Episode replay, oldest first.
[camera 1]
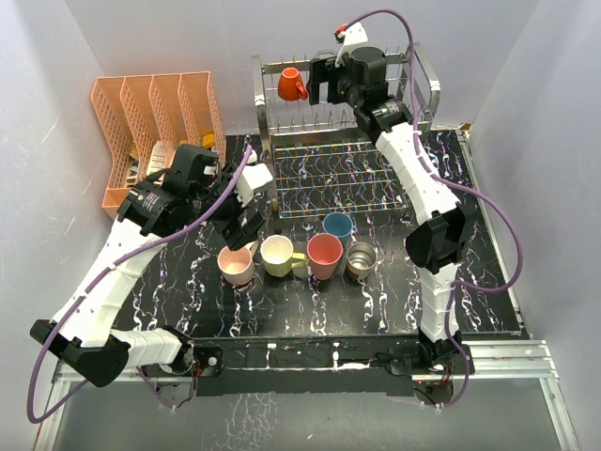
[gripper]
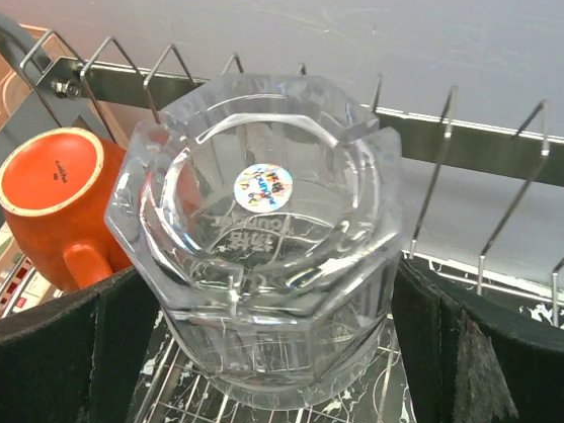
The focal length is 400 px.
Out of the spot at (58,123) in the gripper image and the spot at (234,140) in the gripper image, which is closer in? Going with the spot at (234,140) in the gripper image.
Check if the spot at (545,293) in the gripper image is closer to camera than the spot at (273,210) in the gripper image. No.
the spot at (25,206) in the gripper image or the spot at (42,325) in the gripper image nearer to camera The spot at (42,325) in the gripper image is nearer the lens.
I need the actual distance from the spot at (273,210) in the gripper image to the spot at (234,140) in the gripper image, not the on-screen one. I get 27 mm.
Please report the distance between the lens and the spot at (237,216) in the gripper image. It's 114 mm away.
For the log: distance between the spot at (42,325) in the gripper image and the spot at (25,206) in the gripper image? Estimated: 68 mm.
